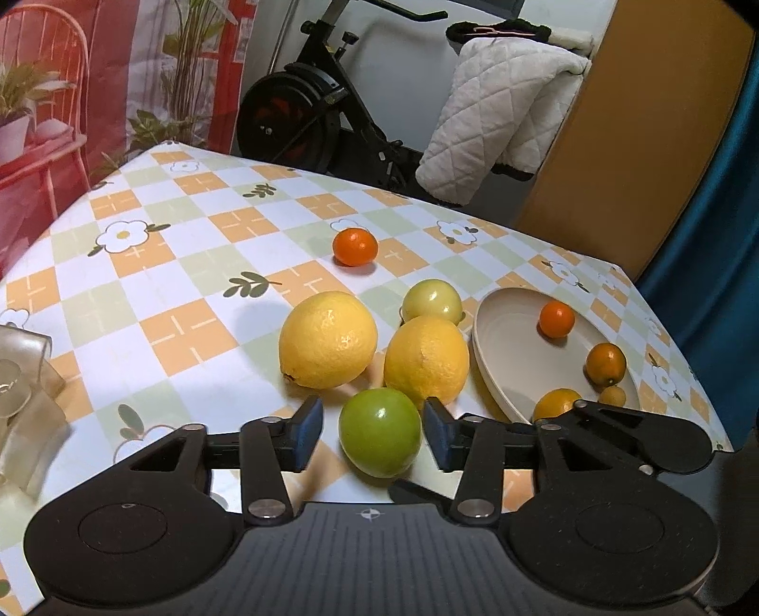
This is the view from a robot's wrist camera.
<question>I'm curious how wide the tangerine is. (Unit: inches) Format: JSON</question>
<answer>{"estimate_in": 1.6}</answer>
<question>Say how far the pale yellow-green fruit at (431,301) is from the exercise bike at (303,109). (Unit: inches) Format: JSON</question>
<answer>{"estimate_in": 42.4}</answer>
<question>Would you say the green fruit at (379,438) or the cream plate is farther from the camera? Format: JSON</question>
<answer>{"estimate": "cream plate"}</answer>
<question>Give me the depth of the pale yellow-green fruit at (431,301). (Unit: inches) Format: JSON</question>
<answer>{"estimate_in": 10.1}</answer>
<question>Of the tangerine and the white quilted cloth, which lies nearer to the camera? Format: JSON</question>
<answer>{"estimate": "tangerine"}</answer>
